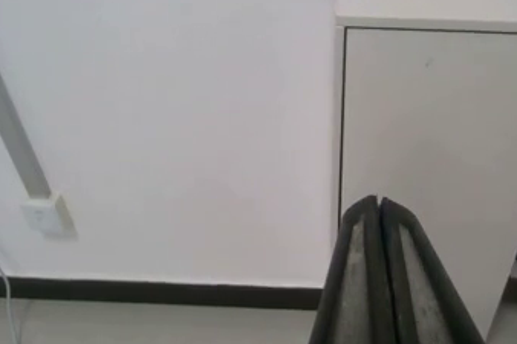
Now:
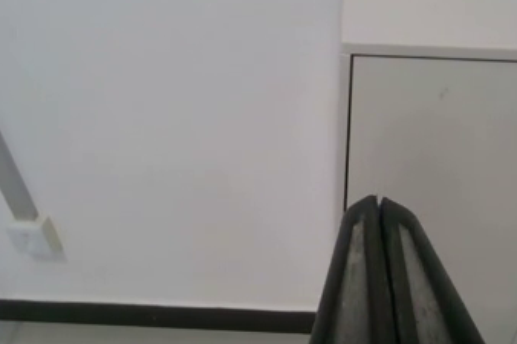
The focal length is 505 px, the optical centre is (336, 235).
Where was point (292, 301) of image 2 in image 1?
[293, 278]
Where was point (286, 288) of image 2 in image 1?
[285, 266]
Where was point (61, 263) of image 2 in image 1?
[73, 240]
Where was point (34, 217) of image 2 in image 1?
[47, 195]
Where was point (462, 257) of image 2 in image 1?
[450, 220]
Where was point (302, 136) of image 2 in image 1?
[301, 116]
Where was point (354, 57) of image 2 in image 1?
[347, 29]
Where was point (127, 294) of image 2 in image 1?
[135, 271]
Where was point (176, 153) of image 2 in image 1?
[183, 133]
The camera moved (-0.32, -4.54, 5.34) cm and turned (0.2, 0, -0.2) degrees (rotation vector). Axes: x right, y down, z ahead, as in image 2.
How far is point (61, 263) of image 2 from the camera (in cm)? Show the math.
In image 1: (73, 240)
Lens distortion: small
With the camera's turn undone = (73, 240) rotated by (-0.2, 0, 0.2) degrees = (73, 241)
Parallax in y = 241 - 263 = -22 px
Pixels from centre = 241 - 235 = 6 px
Depth = (focal length * move down - pixels from centre * move ahead) / parallax = (505 * (-4.54) - 6 * 5.34) / (-22) = (-2292.7 - 32.04) / (-22) = -2324.74 / (-22) = 105.7 cm
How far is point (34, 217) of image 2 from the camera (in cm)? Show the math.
In image 1: (47, 195)
Lens distortion: small
With the camera's turn undone = (47, 195) rotated by (-0.2, 0, 0.2) degrees = (47, 196)
Parallax in y = 196 - 217 = -21 px
Pixels from centre = 196 - 235 = -39 px
Depth = (focal length * move down - pixels from centre * move ahead) / parallax = (505 * (-4.54) - (-39) * 5.34) / (-21) = (-2292.7 - (-208.26)) / (-21) = -2084.44 / (-21) = 99.3 cm
